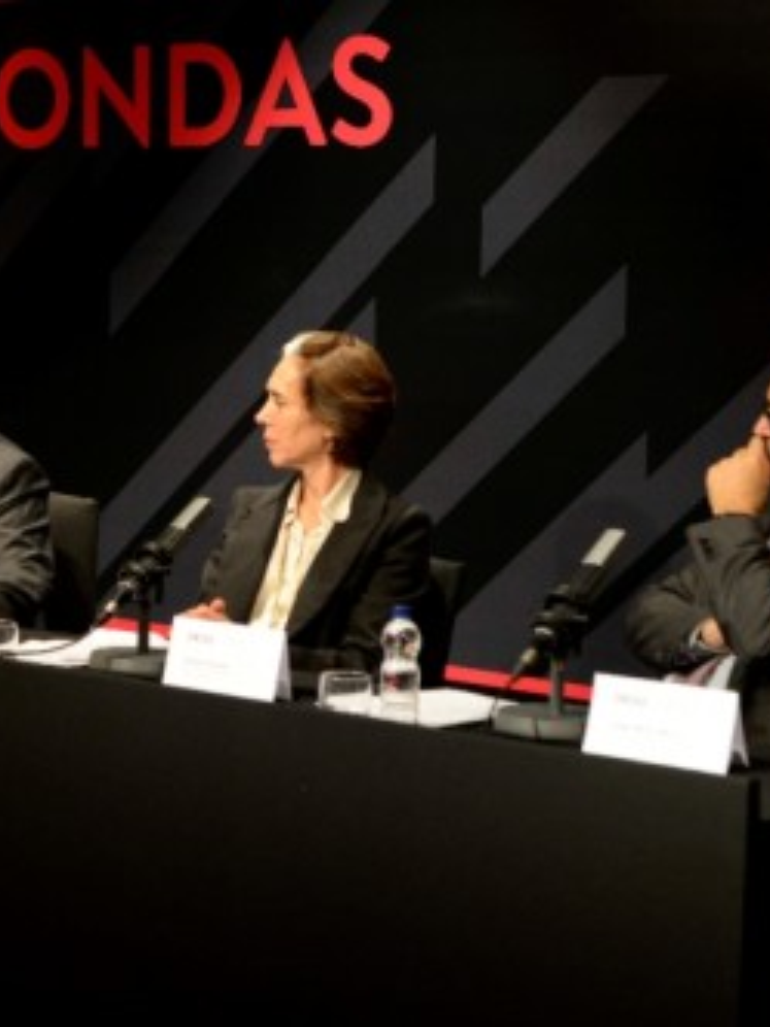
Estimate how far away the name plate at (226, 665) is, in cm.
324.6
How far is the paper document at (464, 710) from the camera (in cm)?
329.3
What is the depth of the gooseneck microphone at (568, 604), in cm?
305.1
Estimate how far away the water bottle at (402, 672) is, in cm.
317.6
